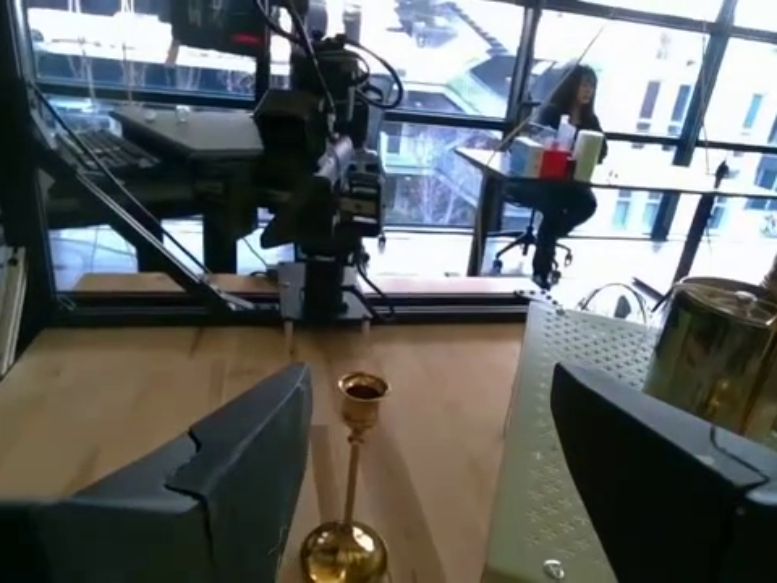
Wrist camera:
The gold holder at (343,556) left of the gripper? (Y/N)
Y
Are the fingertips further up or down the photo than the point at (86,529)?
up
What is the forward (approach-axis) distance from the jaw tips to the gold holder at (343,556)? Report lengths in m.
0.196
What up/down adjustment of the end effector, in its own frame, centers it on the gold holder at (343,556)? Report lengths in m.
0.262 down
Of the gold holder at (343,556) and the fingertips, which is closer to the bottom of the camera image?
the gold holder at (343,556)
